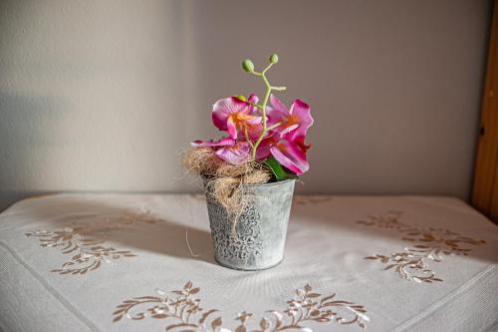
The galvanized metal bucket at [253, 227] width?
[A] 5.1 inches
[B] 10.0 inches
A
how far is it the green stem at [263, 112] to the pink orchid flower at [227, 150]
[A] 2.6 inches
[B] 5.1 inches
[C] 1.4 inches
[D] 9.8 inches
A
Is the potted orchid plant at [252, 173] more than 3.2 inches wide, edge to edge?
[A] Yes
[B] No
A
What's the span of the potted orchid plant at [252, 173] along its longest direction?
[A] 3.0 inches
[B] 7.2 inches
[C] 11.1 inches
[D] 4.6 inches
C
Width across the green stem at [263, 112], please.
0.2 inches.
